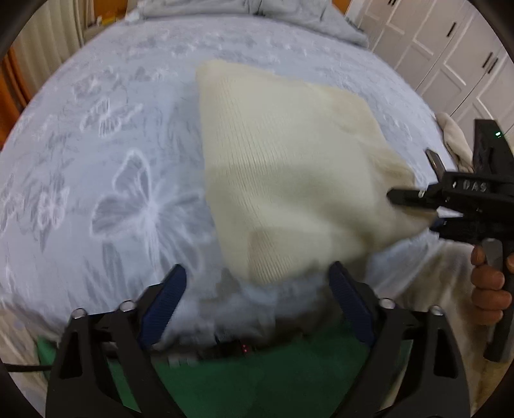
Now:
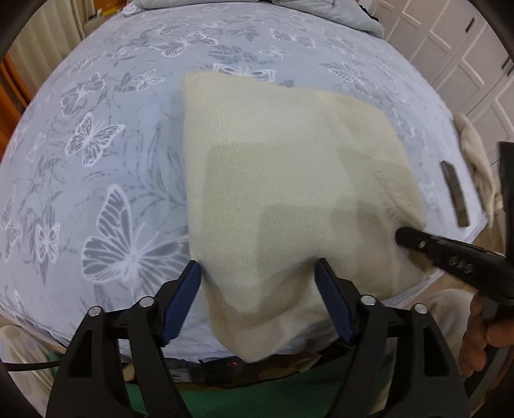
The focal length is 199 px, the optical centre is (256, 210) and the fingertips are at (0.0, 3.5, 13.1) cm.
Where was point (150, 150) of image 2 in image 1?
[169, 123]
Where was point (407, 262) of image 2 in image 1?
[402, 214]
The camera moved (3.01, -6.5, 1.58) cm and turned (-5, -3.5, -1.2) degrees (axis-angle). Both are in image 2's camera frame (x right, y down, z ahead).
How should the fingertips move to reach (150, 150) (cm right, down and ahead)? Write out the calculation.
Match in image 1: (169, 123)
Lens distortion: too large to triangulate
Depth by eye ~ 21.0 cm
Right of the camera ~ -13.0 cm
Down from the camera ~ -7.3 cm
Offset = (right, down, depth) - fingertips = (-13.0, -7.3, 21.0) - (0.0, 3.5, 13.1) = (-13.0, -10.8, 7.9) cm
Between the fingers? no
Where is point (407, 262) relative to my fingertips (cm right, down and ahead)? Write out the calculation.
Match in image 1: (402, 214)
Lens distortion: too large to triangulate
Depth by eye ~ 13.6 cm
Right of the camera ~ 13.5 cm
Down from the camera ~ 4.7 cm
Offset = (right, down, depth) - fingertips = (13.5, 4.7, 13.6) - (0.0, 3.5, 13.1) = (13.5, 1.2, 0.5) cm
Between the fingers? no
